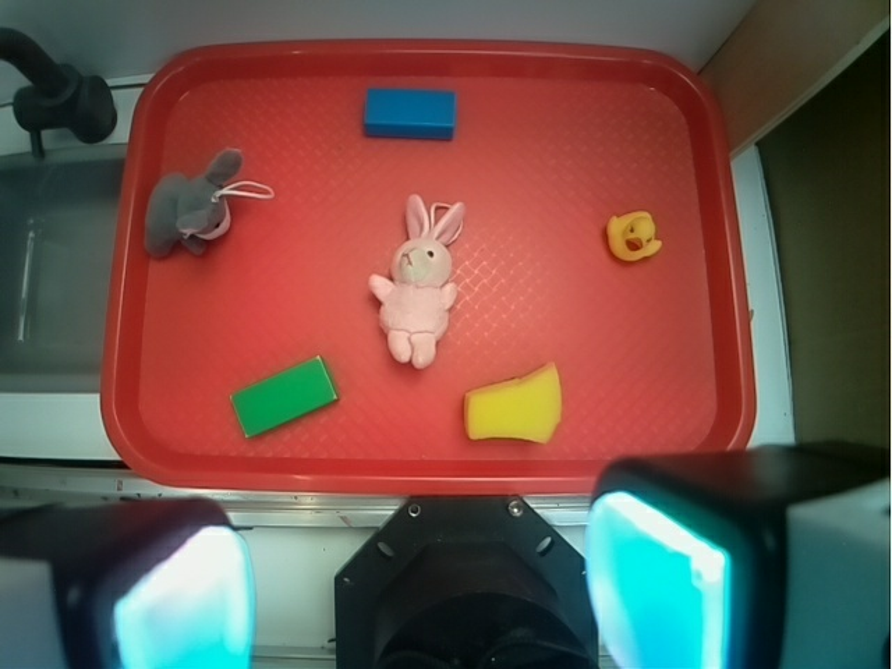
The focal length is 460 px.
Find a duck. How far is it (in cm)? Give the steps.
Position in the image: (634, 234)
Endpoints: (607, 244), (655, 228)
Apparent span = √((655 − 607)² + (244 − 228)²) = 51 px
Actual span ≈ 3.0 cm
Depth = focal length × actual span / apparent span = 460 × 3.0 / 51 = 27.1 cm
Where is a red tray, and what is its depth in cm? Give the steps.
Position in the image: (420, 467)
Endpoints: (113, 268), (742, 268)
Apparent span = 742 − 113 = 629 px
Actual span ≈ 39.8 cm
Depth = focal length × actual span / apparent span = 460 × 39.8 / 629 = 29.1 cm
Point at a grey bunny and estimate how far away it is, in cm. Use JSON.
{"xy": [190, 205], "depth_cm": 26.7}
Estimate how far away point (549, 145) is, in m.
0.308
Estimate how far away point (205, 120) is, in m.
0.301
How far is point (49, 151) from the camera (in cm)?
29.7
